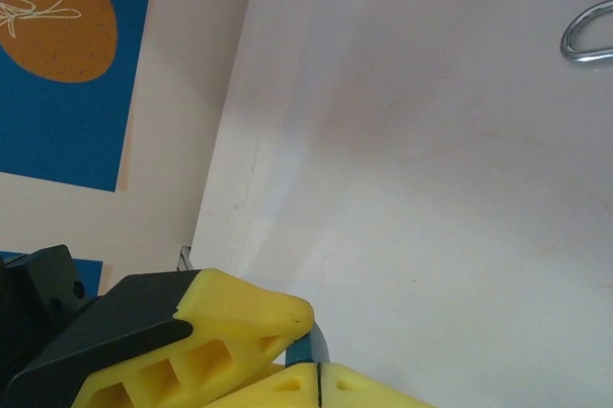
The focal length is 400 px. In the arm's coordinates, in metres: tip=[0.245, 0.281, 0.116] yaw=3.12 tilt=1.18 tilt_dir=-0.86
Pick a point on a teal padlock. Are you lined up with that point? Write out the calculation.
Teal padlock: pixel (304, 349)
Spot straight below the gripper: (561, 377)
Offset right in the image ≈ -0.009 m
Offset up in the image ≈ 0.009 m
Image right, in the arm's axes = (cos(yaw), sin(yaw)) = (cos(3.12), sin(3.12)) = (-1.000, 0.022)
Image up, in the arm's axes = (-sin(yaw), cos(yaw)) = (-0.022, -1.000)
Move = offset right × image right + offset up × image up = -0.009 × (-1.000, 0.022) + 0.009 × (-0.022, -1.000) = (0.009, -0.009) m
Target = tip + move = (0.245, 0.281) + (0.009, -0.009) = (0.254, 0.272) m
Distance to move = √(0.009² + (-0.009)²) = 0.013 m
Lined up (within 0.02 m)? 0.013 < 0.02, so yes
